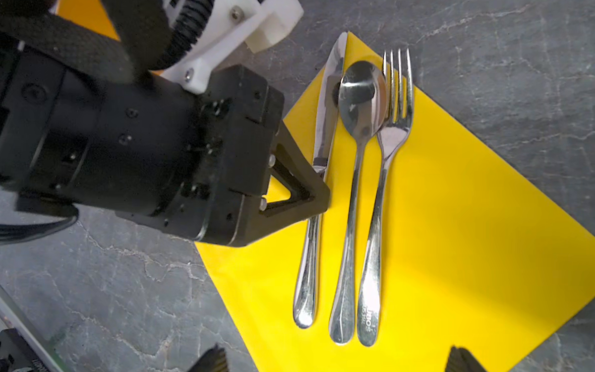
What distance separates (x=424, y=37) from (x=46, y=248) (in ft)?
1.522

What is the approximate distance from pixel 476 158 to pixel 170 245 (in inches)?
10.03

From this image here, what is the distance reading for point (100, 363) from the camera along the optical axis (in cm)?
33.9

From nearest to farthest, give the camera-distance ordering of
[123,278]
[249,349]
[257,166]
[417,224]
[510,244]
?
[257,166], [510,244], [417,224], [249,349], [123,278]

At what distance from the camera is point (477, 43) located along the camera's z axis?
184 mm

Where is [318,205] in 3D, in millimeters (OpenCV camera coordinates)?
(15, 11, 210)

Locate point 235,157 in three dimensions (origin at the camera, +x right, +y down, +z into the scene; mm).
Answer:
(-22, -10, 129)

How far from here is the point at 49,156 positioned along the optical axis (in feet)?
0.377

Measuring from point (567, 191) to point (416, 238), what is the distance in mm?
78

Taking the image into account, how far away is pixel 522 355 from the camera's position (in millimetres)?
152

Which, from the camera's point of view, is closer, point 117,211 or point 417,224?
point 117,211

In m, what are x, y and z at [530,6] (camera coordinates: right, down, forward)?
(0.131, -0.094, 0.170)

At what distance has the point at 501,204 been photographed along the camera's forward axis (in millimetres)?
166

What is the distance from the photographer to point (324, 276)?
0.218 metres

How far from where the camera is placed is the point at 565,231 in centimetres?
14.9

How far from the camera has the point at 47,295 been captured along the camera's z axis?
413 millimetres

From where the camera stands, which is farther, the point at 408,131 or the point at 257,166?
the point at 408,131

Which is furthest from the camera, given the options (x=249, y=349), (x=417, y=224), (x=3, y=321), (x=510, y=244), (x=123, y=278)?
(x=3, y=321)

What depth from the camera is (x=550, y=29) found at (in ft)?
0.535

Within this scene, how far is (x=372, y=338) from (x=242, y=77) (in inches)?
5.99

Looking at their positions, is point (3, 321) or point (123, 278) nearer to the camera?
point (123, 278)

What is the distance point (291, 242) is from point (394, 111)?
0.355 ft

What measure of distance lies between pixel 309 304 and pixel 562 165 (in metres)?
0.163
